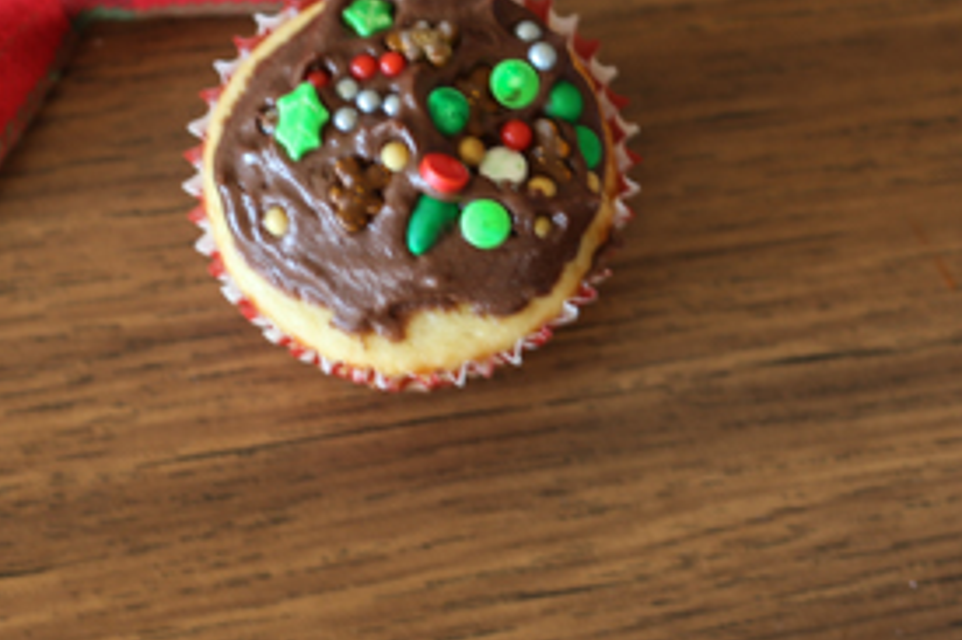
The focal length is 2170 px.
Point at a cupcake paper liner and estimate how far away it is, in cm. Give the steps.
Position in the image: (529, 337)
Endpoints: (208, 267), (624, 103)
Size in the image = √((624 - 208)² + (267 - 103)²) = 447 px
True size ≈ 7.0 cm
Distance from the camera = focal length × true size / size in the image = 2170 × 7.0 / 447 = 34.0 cm
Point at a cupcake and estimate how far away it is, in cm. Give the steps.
Position in the image: (411, 176)
Endpoints: (197, 243), (620, 117)
Size in the image = √((620 - 197)² + (243 - 117)²) = 441 px
True size ≈ 6.5 cm
Distance from the camera = focal length × true size / size in the image = 2170 × 6.5 / 441 = 32.0 cm
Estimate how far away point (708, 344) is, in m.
0.335
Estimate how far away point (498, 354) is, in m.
0.327
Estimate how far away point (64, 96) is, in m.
0.346
